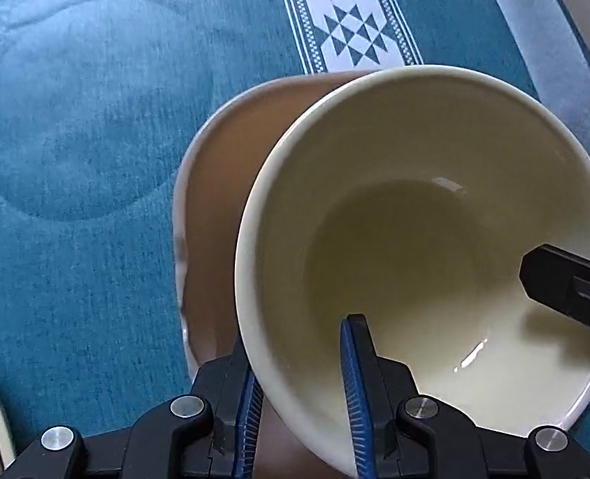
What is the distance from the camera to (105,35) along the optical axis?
19.1cm

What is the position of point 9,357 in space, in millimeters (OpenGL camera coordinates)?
(-126, -54, -154)

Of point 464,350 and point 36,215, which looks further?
point 36,215

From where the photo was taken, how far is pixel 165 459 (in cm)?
6.4

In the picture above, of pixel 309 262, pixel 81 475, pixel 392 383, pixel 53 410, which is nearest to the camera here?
pixel 81 475

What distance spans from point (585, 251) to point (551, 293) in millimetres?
21

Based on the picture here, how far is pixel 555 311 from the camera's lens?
0.407 ft

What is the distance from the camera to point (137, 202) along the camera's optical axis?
0.179 meters

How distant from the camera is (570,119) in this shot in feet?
0.640

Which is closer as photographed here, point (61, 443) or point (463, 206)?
point (61, 443)

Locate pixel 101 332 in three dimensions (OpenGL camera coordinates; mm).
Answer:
(-81, -39, -165)

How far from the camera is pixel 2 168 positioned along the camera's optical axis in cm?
17.1

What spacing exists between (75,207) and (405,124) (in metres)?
0.142

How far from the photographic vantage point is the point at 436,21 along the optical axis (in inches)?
8.67

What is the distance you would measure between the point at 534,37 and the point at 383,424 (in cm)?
23.2

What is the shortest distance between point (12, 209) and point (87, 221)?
1.62 inches

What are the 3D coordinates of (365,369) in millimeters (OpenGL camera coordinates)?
(16, -29, -92)

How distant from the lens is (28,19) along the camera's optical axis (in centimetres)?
18.6

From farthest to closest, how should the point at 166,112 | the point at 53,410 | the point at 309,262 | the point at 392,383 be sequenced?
the point at 166,112
the point at 53,410
the point at 309,262
the point at 392,383

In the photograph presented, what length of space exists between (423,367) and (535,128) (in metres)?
0.089

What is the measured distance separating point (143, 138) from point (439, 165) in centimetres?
12.9

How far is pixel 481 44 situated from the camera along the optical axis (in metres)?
0.220

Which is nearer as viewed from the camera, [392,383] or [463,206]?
[392,383]
